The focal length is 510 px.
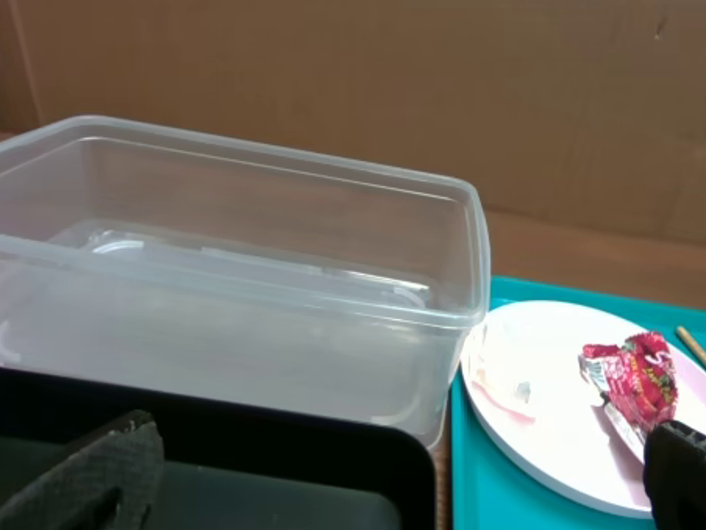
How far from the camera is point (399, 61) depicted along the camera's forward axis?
1.780 feet

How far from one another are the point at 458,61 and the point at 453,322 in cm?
38.9

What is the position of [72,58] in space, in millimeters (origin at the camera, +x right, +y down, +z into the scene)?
(-319, -237, 613)

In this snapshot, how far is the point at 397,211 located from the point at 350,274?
7.0 cm

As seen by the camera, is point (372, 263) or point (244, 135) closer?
point (372, 263)

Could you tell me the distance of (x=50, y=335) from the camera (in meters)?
0.305

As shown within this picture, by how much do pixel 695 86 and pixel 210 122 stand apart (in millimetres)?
546

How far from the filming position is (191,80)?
23.54 inches

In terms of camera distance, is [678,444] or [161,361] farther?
[161,361]

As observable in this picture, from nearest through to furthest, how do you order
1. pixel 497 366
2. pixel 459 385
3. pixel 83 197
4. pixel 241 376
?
pixel 241 376
pixel 459 385
pixel 497 366
pixel 83 197

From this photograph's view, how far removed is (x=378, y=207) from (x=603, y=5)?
1.055 ft

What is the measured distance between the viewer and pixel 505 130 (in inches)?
21.99

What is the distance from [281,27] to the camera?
0.548 m

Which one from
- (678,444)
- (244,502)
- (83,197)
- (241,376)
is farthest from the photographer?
(83,197)

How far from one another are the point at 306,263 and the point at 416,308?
21.6 cm

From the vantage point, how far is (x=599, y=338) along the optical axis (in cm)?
38.1

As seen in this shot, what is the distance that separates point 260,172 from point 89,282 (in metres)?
0.170

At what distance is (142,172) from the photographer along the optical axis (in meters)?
0.421

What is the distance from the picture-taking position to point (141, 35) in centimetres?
58.3

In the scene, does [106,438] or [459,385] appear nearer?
[106,438]

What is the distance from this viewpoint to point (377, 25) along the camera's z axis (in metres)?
0.528

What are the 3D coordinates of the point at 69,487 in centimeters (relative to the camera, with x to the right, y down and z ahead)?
(-3.9, 3.1, 7.5)

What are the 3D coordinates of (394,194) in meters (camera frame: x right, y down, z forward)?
(0.033, -0.055, 0.394)
